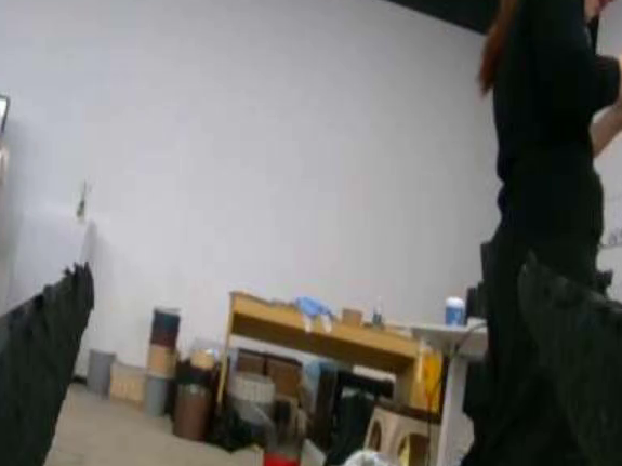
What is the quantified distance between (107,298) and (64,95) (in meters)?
1.40

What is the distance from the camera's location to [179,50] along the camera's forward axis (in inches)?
189.55

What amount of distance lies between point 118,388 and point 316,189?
2217 millimetres

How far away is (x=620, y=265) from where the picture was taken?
3.87m

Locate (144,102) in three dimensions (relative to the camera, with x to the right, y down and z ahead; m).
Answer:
(-1.506, -0.883, 4.679)

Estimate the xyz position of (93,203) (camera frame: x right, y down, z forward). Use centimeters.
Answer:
(-190.5, -19.6, 446.3)

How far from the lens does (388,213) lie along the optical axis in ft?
16.83

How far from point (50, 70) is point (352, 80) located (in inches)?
108.39

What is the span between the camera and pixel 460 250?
207.33 inches

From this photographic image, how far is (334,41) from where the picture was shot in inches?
204.82

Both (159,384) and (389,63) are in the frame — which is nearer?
(159,384)

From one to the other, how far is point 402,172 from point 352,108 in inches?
26.48

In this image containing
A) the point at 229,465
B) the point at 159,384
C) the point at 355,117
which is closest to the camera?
the point at 229,465

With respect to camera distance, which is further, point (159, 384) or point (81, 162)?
point (81, 162)

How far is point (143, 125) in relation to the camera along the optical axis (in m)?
4.65

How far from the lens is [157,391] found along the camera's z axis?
12.474 feet

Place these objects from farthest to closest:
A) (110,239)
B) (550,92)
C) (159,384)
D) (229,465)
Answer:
(110,239) → (159,384) → (229,465) → (550,92)

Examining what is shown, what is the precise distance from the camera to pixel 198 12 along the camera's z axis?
4902mm

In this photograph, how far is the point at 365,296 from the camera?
4.98 meters

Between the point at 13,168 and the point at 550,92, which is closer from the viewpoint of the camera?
the point at 550,92

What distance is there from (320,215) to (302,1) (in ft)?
5.12

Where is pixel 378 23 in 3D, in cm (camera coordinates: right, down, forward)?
(63.1, -153.3, 533.9)

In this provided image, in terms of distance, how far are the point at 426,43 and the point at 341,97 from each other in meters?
1.00
